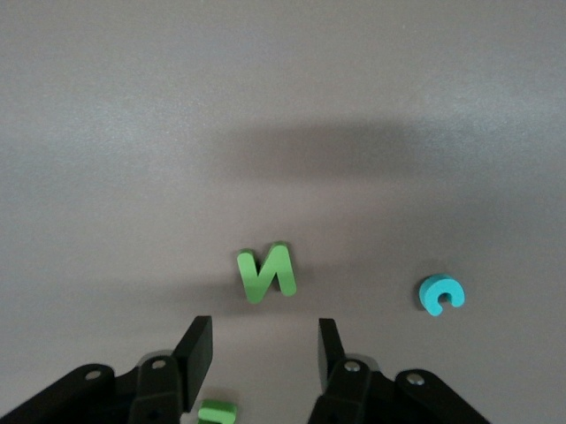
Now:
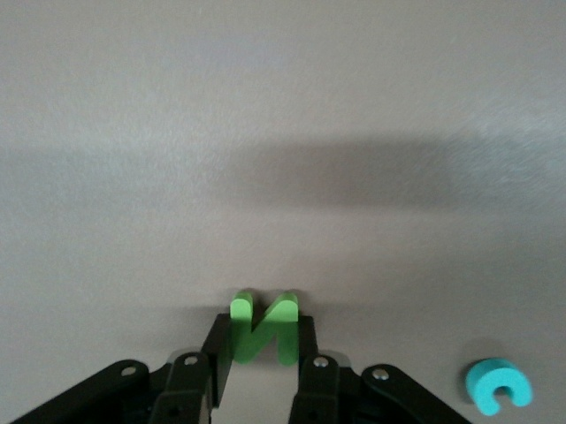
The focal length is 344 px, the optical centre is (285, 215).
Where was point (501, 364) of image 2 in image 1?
[443, 277]
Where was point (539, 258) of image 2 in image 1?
[468, 196]
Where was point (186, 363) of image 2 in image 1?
on the gripper
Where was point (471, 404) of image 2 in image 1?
[423, 310]
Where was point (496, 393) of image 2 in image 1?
[440, 299]
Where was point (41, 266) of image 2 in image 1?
[71, 222]
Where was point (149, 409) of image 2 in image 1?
on the gripper
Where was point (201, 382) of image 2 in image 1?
on the gripper
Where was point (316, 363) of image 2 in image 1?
on the gripper
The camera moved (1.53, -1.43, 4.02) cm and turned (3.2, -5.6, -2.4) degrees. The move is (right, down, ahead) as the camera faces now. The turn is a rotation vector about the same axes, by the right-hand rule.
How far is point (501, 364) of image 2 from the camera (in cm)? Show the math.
In image 1: (443, 277)
Lens distortion: small
Without the rotation = (443, 277) rotated by (-3.2, 5.6, 2.4) degrees = (485, 309)
Disparity in y = 309 − 364 = -55 px
Pixels from centre = 309 − 215 = 94 px
Depth = (focal length × move down − pixels from centre × move ahead) / disparity = (344 × (-1.43) − 94 × 4.02) / (-55) = (-491.92 − 377.88) / (-55) = -869.8 / (-55) = 15.8 cm
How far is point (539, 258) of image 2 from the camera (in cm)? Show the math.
In image 1: (468, 196)
Lens distortion: small
Without the rotation = (468, 196) rotated by (-3.2, 5.6, 2.4) degrees = (514, 224)
Disparity in y = 224 − 258 = -34 px
Pixels from centre = 224 − 215 = 9 px
Depth = (focal length × move down − pixels from centre × move ahead) / disparity = (344 × (-1.43) − 9 × 4.02) / (-34) = (-491.92 − 36.18) / (-34) = -528.1 / (-34) = 15.5 cm
